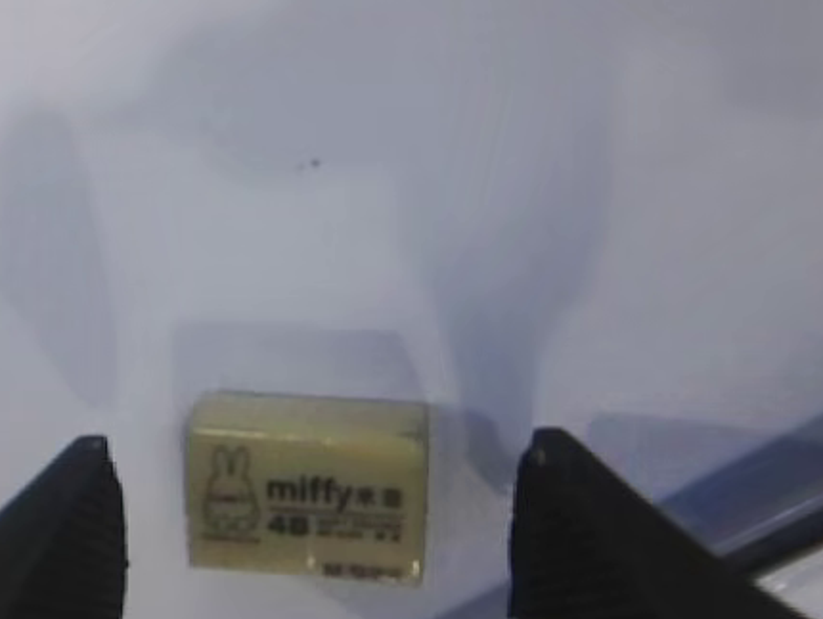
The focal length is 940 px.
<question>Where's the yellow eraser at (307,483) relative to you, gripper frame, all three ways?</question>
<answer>Left 0.0 cm, then down 0.4 cm, then back 0.0 cm.</answer>
